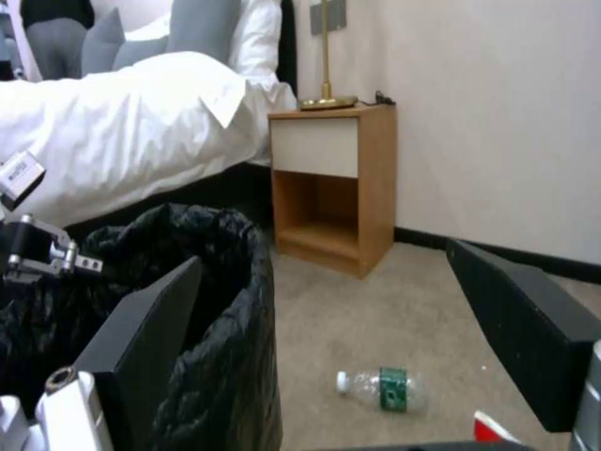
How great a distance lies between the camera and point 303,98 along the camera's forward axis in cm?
144.7

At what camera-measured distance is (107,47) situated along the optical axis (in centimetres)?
167.4

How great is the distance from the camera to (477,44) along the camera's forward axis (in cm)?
100.3

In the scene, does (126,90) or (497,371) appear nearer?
(497,371)

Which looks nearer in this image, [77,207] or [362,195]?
[77,207]

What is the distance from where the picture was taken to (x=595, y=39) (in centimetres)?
84.2

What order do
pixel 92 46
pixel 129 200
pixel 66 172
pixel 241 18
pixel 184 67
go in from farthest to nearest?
pixel 92 46
pixel 241 18
pixel 184 67
pixel 129 200
pixel 66 172

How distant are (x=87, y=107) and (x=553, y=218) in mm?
1366

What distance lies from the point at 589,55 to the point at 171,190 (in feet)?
4.074

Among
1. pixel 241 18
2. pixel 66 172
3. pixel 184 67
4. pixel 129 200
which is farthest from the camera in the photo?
pixel 241 18

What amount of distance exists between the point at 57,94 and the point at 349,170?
2.590 feet

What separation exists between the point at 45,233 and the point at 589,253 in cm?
132.7

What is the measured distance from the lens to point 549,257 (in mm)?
1005

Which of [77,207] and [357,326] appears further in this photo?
[357,326]

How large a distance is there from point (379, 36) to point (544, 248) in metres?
0.809

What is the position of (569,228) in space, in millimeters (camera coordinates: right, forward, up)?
(852, 962, -15)

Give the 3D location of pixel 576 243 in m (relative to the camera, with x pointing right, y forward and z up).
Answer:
(0.874, 0.959, -0.050)

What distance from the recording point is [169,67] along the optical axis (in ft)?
3.370

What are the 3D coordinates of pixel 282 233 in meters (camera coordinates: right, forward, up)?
(-0.070, 1.283, -0.037)

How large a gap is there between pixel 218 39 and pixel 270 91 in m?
0.255

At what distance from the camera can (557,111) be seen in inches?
36.19

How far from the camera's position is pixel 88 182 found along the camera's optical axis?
2.361ft

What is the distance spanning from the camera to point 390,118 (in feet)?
3.746
